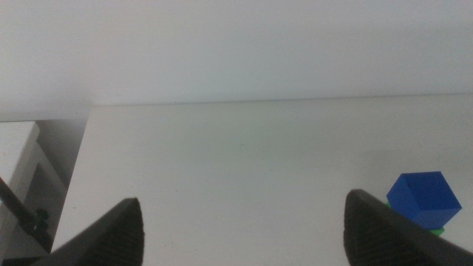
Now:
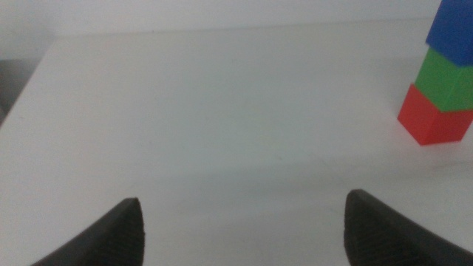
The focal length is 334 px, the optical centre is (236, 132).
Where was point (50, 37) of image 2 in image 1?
[88, 105]
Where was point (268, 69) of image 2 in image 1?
[271, 157]
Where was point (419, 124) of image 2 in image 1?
hidden
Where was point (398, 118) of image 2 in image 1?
hidden
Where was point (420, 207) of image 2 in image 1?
out of view
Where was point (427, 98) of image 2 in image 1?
hidden
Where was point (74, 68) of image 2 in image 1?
[110, 145]
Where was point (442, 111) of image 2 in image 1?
hidden
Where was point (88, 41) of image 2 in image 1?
[120, 110]
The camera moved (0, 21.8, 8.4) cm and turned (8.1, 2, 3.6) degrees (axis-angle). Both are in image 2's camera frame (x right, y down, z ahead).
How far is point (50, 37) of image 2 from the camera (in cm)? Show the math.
In image 1: (88, 105)
Lens distortion: small
Without the rotation = (88, 105) rotated by (-8.1, -2, -3.6) degrees = (74, 162)
Shift in y = 162 - 37 = 125 px
Pixels from centre = 162 - 132 = 30 px
Depth = (focal length × move down - pixels from centre × move ahead) / shift = (334 × 21.8 - 30 × 8.4) / 125 = (7281.2 - 252) / 125 = 7029.2 / 125 = 56.2 cm
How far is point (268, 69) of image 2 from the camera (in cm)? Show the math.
In image 1: (271, 157)
Lens distortion: small
Without the rotation = (271, 157) rotated by (-8.1, -2, -3.6) degrees = (263, 203)
Shift in y = 203 - 69 = 134 px
Pixels from centre = 203 - 132 = 71 px
Depth = (focal length × move down - pixels from centre × move ahead) / shift = (334 × 21.8 - 71 × 8.4) / 134 = (7281.2 - 596.4) / 134 = 6684.8 / 134 = 49.9 cm
